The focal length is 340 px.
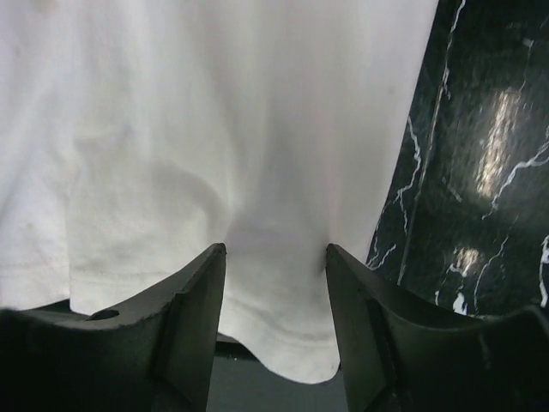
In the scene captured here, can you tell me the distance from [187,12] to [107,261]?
0.390 ft

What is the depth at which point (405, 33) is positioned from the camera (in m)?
0.13

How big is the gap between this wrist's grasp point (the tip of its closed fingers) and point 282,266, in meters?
0.01

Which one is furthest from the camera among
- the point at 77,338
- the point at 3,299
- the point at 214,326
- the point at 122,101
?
the point at 3,299

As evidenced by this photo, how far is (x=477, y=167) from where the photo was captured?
0.495ft

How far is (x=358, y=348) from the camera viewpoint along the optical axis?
0.09m

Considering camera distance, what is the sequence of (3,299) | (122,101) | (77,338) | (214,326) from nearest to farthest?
1. (77,338)
2. (214,326)
3. (122,101)
4. (3,299)

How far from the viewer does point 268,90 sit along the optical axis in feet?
0.45

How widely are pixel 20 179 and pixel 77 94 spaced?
5.2cm

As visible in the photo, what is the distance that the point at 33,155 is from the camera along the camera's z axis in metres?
0.15

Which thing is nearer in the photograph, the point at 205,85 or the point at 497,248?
the point at 205,85

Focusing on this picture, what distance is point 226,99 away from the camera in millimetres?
141

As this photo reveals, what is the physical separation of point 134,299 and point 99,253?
0.09 m

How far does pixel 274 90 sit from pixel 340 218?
6.3cm

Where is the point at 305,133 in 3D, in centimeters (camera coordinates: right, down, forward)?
(1.2, -3.2, 14.0)

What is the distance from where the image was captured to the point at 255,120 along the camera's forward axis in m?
0.14

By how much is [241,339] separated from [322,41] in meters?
0.14

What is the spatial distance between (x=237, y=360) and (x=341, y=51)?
173 millimetres

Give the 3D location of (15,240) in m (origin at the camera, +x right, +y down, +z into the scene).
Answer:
(-0.131, 0.015, 0.165)

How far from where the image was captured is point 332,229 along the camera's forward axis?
0.15 metres

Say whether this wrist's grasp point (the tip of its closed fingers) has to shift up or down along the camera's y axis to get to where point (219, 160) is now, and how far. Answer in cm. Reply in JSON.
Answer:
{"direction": "up", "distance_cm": 4.1}

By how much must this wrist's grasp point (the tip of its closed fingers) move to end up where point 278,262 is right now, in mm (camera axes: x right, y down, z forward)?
(2, 5, 7)

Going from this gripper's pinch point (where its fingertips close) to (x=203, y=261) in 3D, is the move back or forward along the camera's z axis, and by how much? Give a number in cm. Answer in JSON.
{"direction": "back", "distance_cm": 2.7}

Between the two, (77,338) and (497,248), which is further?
(497,248)

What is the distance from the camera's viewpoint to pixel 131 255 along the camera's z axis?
164 millimetres

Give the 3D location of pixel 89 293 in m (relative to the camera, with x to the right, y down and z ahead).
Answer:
(-0.096, 0.043, 0.170)

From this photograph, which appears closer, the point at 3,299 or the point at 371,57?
the point at 371,57
